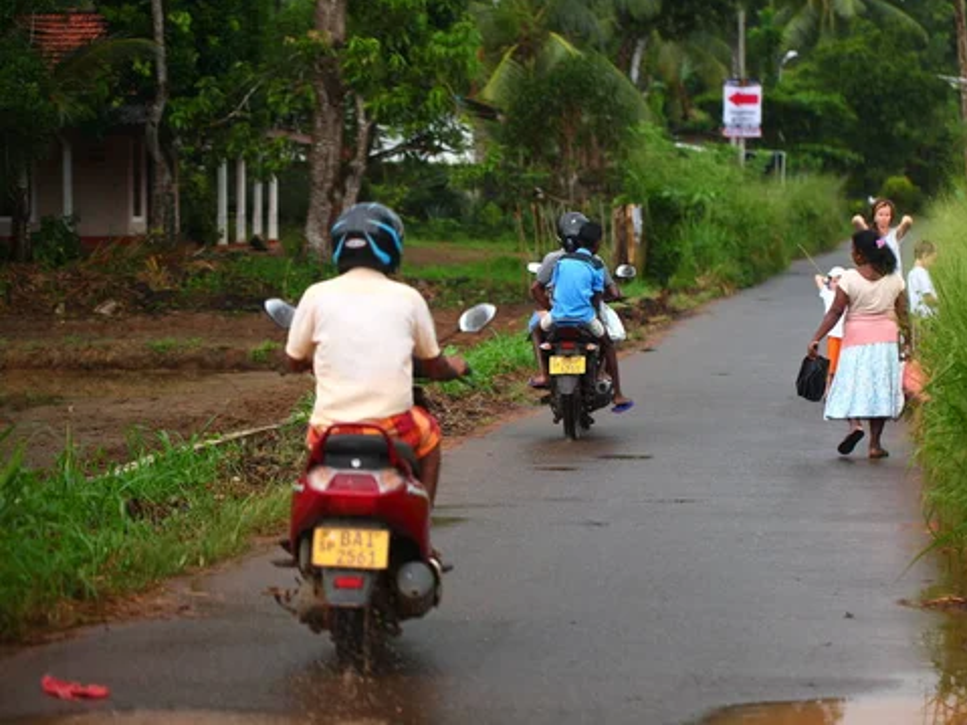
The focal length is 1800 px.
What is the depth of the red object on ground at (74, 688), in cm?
652.0
